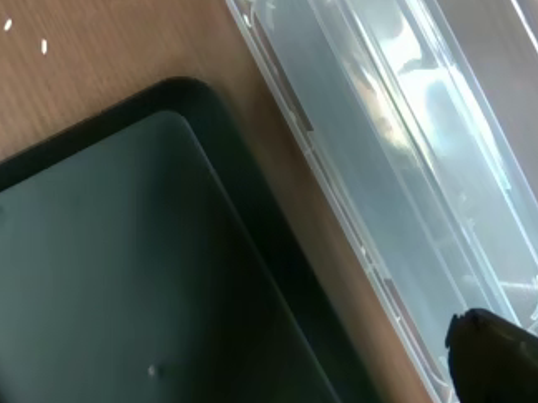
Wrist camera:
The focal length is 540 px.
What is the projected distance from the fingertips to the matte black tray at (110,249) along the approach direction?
Around 168 mm to go.
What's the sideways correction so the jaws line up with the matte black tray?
That's 54 mm left.
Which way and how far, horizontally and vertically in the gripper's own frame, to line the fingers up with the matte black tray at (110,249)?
It's 54 mm left and 105 mm down in the gripper's frame.
